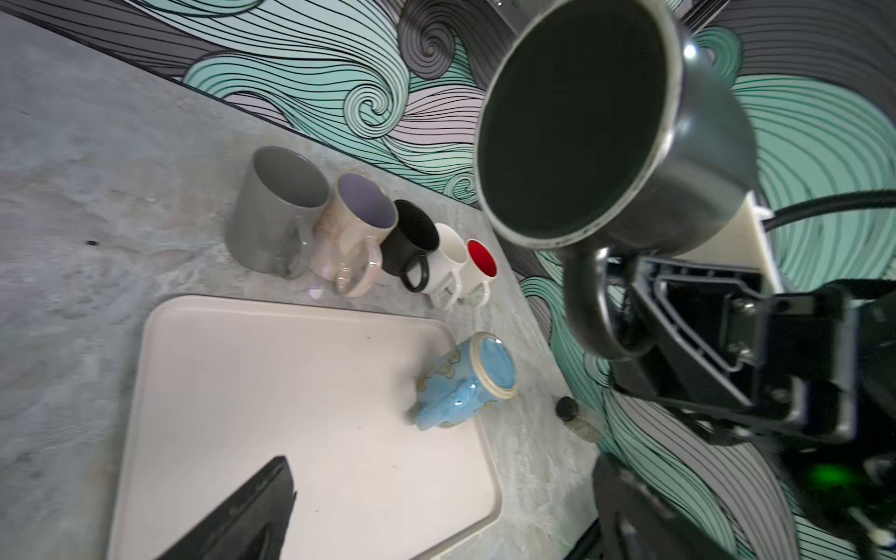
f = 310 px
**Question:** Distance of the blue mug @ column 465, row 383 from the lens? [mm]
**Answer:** 364mm

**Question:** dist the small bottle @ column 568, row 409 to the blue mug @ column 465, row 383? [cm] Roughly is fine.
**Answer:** 35cm

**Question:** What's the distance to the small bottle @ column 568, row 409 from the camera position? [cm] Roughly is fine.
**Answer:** 61cm

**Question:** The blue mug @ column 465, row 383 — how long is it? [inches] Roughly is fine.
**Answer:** 5in

